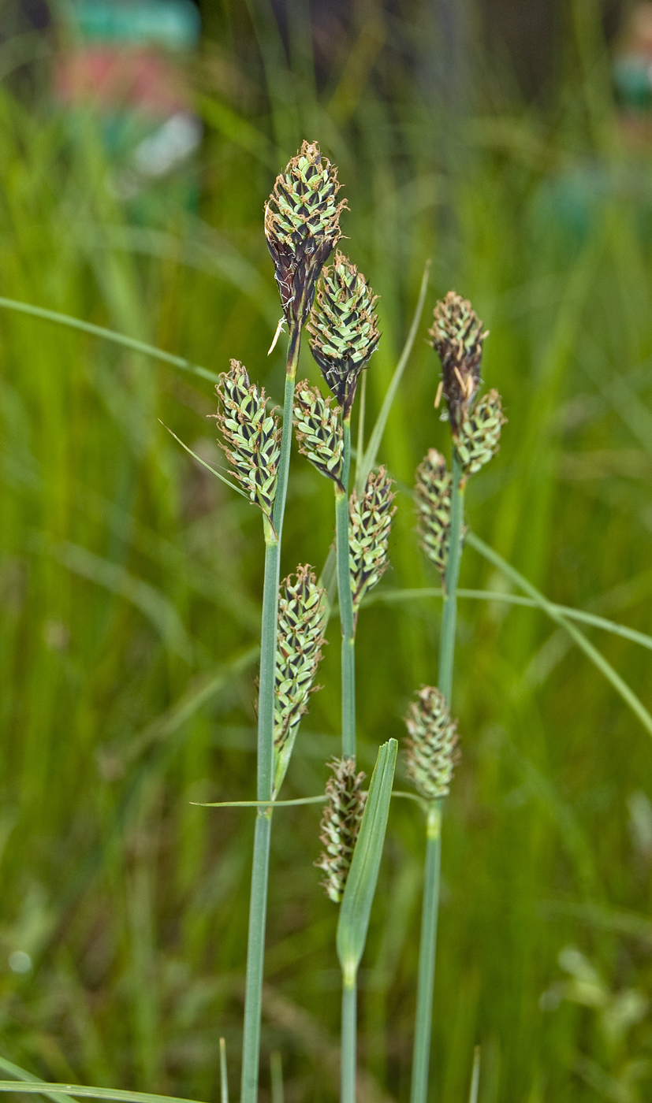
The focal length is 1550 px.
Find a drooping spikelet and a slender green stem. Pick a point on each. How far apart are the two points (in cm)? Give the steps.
Drooping spikelet: at (296, 661), depth ≈ 13.6 cm
Slender green stem: at (345, 604), depth ≈ 13.7 cm
Difference in the image plane ≈ 0.7 cm
Depth difference = 13.7 - 13.6 = 0.1 cm
Straight-line distance = √(difference in the image plane² + depth difference²) = √(0.7² + 0.1²) = 0.7 cm
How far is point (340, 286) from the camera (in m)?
0.128
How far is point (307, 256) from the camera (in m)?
0.126
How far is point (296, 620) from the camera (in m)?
0.136
